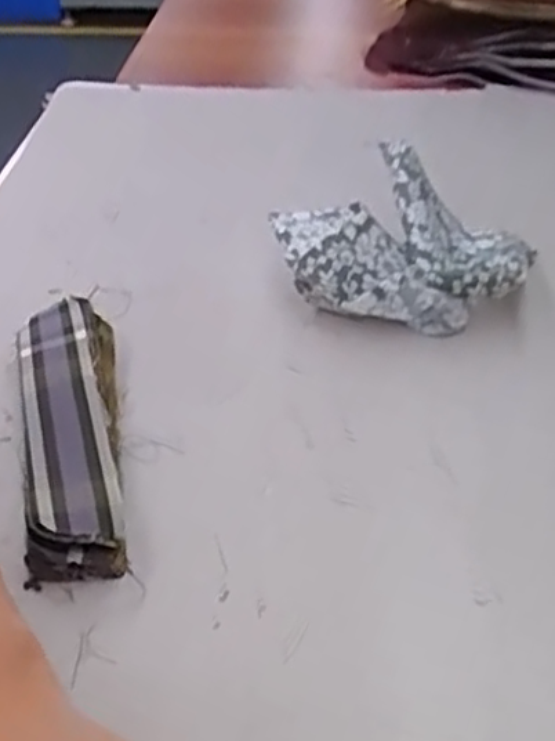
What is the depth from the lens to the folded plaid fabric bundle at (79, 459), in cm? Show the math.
Edges: (60, 299), (77, 581)
Real size across the line of sight ≈ 11.8 cm
Apparent size = √((77 - 60)² + (581 - 299)²) = 283 px
Focal length ≈ 880 px
Distance from the camera = focal length × real size / apparent size = 880 × 11.8 / 283 = 36.7 cm
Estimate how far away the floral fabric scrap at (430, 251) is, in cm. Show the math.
Edges: (270, 216), (535, 256)
Real size across the line of sight ≈ 13.9 cm
Apparent size = √((535 - 270)² + (256 - 216)²) = 268 px
Distance from the camera = focal length × real size / apparent size = 880 × 13.9 / 268 = 45.6 cm
